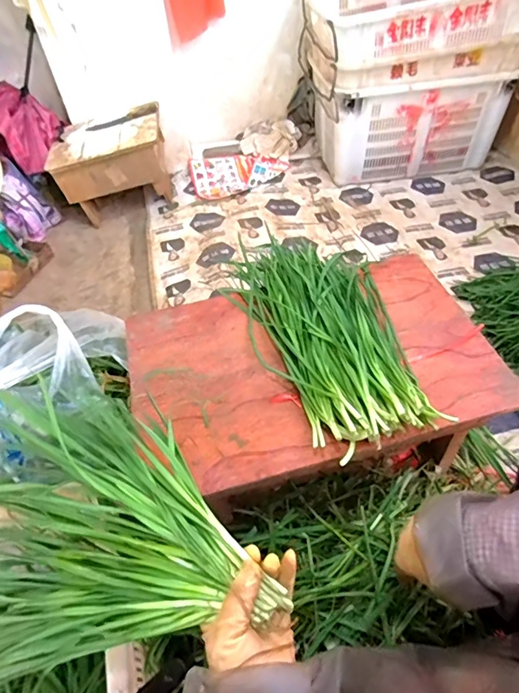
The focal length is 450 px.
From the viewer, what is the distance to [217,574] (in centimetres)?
41.3

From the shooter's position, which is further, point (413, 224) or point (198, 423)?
point (413, 224)

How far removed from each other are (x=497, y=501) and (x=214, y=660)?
0.307 metres

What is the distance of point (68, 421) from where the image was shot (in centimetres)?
72.6

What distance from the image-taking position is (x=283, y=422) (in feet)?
2.205

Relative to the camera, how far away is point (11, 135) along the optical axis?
4.552 ft

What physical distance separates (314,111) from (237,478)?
1475 mm

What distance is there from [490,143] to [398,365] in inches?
49.05

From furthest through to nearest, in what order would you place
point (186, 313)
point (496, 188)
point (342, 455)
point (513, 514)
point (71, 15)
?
point (496, 188)
point (71, 15)
point (186, 313)
point (342, 455)
point (513, 514)

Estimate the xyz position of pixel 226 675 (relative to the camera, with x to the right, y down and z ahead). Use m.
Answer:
(-0.027, 0.263, 0.358)

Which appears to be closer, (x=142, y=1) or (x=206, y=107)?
(x=142, y=1)

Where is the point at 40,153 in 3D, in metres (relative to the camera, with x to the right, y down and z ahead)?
(-0.702, -0.619, 1.434)

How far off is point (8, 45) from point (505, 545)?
178.6cm

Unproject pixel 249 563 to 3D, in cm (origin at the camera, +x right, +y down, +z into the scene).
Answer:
(-0.9, 19.5, 40.2)

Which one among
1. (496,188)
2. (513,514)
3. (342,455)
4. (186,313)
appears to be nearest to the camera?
(513,514)

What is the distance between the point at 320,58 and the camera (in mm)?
1362

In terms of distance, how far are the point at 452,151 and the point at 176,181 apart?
95.8cm

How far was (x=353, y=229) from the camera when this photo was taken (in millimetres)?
1442

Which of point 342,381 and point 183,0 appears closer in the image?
point 342,381

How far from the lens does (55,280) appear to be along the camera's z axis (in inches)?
57.03

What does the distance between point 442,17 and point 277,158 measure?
0.647 meters

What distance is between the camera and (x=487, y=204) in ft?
4.784

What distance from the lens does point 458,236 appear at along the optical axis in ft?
4.545
